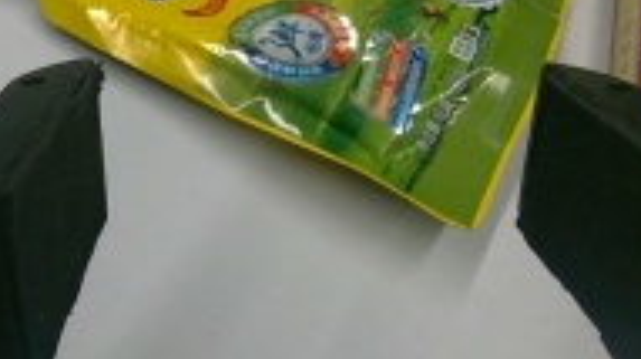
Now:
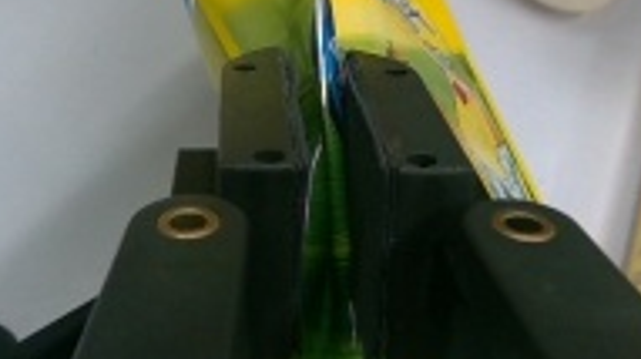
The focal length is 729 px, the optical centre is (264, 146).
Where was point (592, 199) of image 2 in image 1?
[577, 45]
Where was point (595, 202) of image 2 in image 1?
[580, 47]
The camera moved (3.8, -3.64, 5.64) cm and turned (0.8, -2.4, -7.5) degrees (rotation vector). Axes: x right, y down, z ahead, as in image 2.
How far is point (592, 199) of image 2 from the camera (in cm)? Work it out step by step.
Match in image 1: (577, 45)
Lens distortion: small
Corrected for the turn = (577, 45) rotated by (-0.8, 2.4, 7.5) degrees = (623, 98)
Parallax in y = 98 − 199 = -101 px
Pixels from centre = 98 − 146 = -48 px
Depth = (focal length × move down − pixels from centre × move ahead) ÷ parallax = (729 × (-3.64) − (-48) × 5.64) ÷ (-101) = (-2653.56 − (-270.72)) ÷ (-101) = -2382.84 ÷ (-101) = 23.6 cm
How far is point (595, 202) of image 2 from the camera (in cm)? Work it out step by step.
Match in image 1: (580, 47)
Lens distortion: small
Corrected for the turn = (580, 47) rotated by (-0.8, 2.4, 7.5) degrees = (626, 100)
Parallax in y = 100 − 202 = -102 px
Pixels from centre = 100 − 146 = -46 px
Depth = (focal length × move down − pixels from centre × move ahead) ÷ parallax = (729 × (-3.64) − (-46) × 5.64) ÷ (-102) = (-2653.56 − (-259.44)) ÷ (-102) = -2394.12 ÷ (-102) = 23.5 cm
